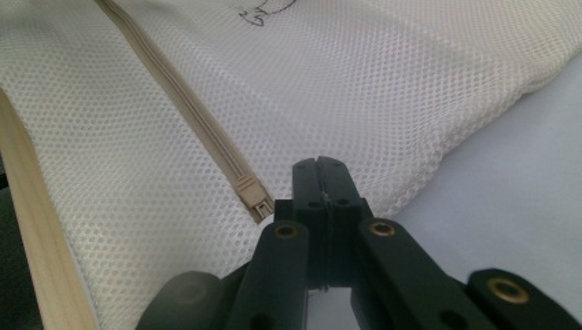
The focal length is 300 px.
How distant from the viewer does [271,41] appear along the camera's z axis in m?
0.234

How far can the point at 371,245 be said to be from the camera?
65 millimetres

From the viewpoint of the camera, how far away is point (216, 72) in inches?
7.74

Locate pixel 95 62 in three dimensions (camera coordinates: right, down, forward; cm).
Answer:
(-12.8, -6.7, 19.4)

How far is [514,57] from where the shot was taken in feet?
0.649

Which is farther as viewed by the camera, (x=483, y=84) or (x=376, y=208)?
(x=483, y=84)

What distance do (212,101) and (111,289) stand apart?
11.7cm

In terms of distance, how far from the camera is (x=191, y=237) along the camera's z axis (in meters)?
0.123

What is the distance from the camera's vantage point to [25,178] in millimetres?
192

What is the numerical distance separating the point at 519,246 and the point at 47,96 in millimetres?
269

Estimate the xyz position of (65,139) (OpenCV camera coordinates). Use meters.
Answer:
(-0.129, -0.014, 0.170)

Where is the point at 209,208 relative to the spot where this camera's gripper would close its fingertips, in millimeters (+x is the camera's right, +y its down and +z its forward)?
(-45, 13, 22)

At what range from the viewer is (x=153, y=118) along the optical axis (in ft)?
0.580

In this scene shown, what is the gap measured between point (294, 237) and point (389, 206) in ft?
0.244

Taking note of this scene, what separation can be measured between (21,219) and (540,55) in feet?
1.140

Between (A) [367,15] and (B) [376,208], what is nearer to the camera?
(B) [376,208]

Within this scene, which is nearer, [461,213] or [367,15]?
[461,213]

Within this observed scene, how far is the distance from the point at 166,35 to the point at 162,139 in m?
0.094

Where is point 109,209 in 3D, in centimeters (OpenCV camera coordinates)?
(-8.1, 2.0, 13.3)

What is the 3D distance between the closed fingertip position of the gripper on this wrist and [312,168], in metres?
0.008

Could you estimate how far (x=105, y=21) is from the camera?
21.2cm

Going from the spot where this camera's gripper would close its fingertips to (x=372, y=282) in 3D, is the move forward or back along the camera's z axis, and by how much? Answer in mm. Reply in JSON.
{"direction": "back", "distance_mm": 49}

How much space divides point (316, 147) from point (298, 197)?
0.266 ft

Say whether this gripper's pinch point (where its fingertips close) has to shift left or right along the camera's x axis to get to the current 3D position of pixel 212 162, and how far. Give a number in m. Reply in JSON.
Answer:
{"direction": "left", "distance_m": 0.050}

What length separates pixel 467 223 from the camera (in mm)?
151
